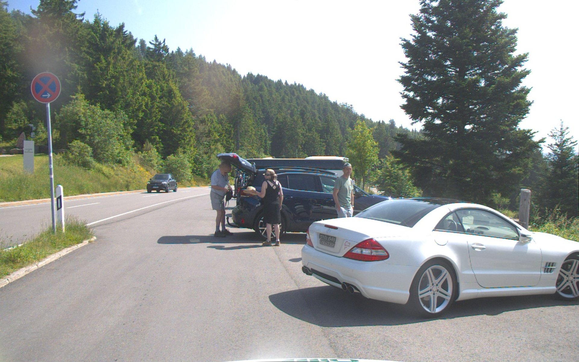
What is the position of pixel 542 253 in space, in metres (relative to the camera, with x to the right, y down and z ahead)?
(3.28, 0.95, 6.42)

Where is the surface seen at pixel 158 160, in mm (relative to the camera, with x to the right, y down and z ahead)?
(-20285, -2563, 72848)

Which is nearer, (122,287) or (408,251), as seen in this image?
(408,251)

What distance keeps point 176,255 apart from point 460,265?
5.34m

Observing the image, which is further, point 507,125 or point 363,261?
point 507,125

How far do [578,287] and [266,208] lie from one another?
19.5 ft

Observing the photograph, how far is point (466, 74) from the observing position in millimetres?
20796

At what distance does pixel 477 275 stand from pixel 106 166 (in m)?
50.8

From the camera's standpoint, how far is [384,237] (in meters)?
5.41

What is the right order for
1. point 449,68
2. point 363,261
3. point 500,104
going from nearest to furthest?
point 363,261 < point 500,104 < point 449,68

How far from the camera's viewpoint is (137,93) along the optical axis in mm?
70258

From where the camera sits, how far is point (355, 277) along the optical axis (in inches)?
212

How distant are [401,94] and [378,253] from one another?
1549 cm

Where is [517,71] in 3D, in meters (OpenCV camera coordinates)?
(9.00, -4.11, 19.66)

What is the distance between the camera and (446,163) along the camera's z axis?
65.5 feet

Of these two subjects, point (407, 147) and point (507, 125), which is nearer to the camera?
point (507, 125)

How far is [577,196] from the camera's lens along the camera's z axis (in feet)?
92.1

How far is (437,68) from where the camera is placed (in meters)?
19.3

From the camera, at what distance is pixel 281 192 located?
10695mm

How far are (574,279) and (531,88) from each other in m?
15.4

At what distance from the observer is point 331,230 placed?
5.95 meters

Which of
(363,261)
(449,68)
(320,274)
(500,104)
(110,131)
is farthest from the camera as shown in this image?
(110,131)

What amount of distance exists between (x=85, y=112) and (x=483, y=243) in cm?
4955
